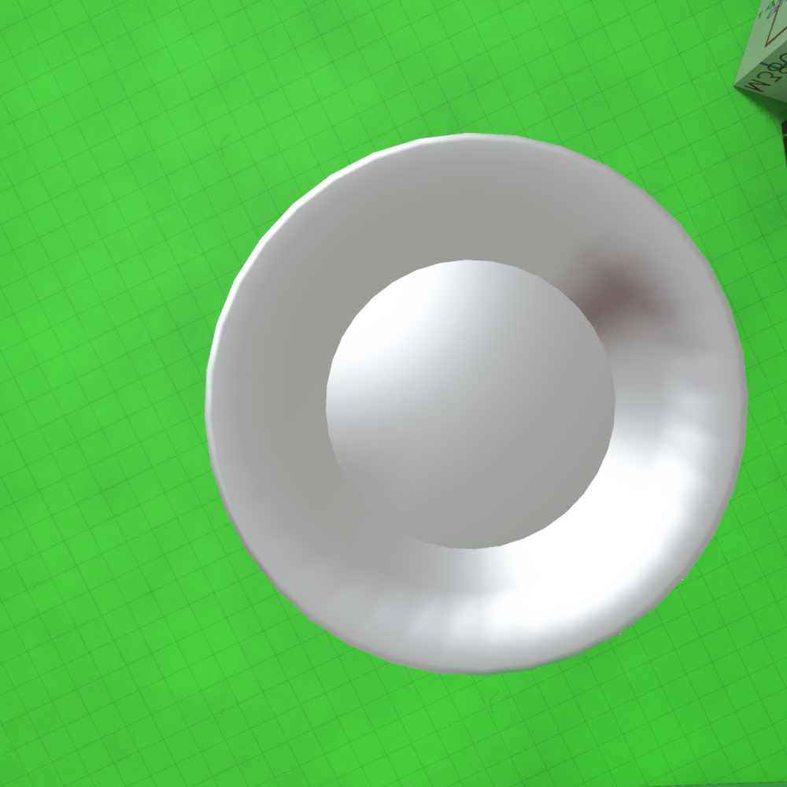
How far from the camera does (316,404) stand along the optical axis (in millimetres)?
267

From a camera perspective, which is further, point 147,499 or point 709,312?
point 147,499

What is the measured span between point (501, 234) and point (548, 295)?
3.2 cm

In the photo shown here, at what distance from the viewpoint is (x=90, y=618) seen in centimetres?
27.5

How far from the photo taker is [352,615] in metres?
0.255

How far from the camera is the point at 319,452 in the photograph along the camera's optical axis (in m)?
0.266

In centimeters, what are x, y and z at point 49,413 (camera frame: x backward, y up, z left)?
(-27.2, -0.9, 14.6)

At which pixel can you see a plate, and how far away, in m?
(476, 404), 0.268 m

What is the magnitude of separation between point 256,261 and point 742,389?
19.5 cm

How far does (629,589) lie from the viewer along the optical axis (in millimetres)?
255

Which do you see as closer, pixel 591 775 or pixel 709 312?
pixel 709 312

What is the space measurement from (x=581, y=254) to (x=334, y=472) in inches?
5.32

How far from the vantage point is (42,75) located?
0.879 ft

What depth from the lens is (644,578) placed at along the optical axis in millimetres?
255

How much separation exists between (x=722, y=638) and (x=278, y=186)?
0.885 feet

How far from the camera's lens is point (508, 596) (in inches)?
10.35

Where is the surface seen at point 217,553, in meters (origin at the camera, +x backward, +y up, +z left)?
(-0.274, -0.068, 0.075)
